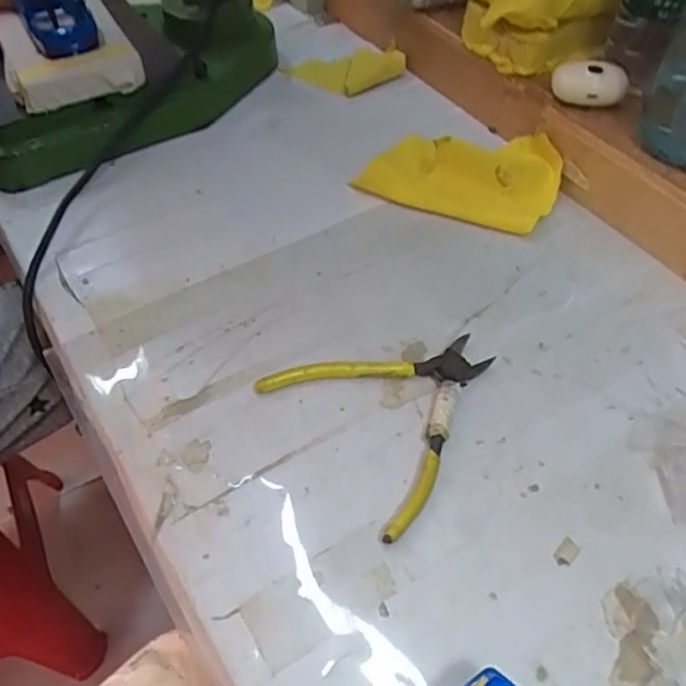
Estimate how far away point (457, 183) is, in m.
0.535
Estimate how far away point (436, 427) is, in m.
0.400
